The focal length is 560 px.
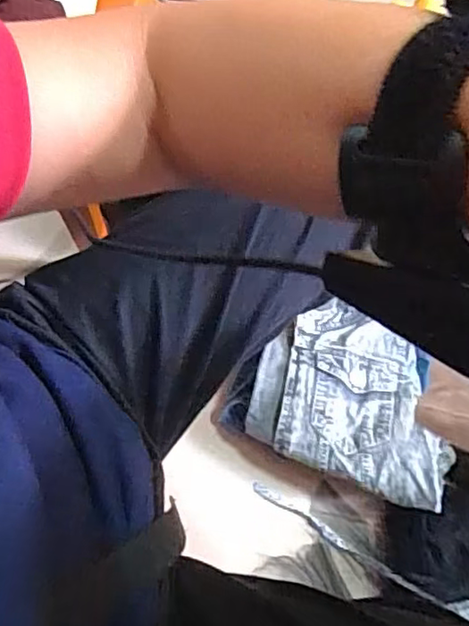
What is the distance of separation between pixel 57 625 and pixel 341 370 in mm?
482

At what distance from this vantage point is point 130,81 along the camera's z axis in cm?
20.0

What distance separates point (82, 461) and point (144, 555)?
7.0 centimetres

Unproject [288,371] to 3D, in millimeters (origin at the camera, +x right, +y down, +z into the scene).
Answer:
(61, 62, 753)

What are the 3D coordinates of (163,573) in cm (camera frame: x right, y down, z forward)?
(-5.3, 16.9, 42.8)

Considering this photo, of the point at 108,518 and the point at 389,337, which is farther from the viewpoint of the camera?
the point at 389,337

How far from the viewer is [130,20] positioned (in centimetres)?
20.6

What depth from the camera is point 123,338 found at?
48.4 centimetres

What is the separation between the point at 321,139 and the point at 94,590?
0.987ft

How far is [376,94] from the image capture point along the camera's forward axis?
164 mm

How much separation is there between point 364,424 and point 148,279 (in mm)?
372

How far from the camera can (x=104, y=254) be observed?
47.4cm

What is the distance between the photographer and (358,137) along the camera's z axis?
16.8 centimetres

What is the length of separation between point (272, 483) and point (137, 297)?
1.291 feet

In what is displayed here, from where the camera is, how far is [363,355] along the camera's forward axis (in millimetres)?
769

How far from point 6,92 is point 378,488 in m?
0.632

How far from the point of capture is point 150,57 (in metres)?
0.201

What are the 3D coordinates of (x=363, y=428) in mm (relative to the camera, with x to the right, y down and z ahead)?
(141, 121, 735)

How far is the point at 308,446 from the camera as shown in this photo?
2.388 feet
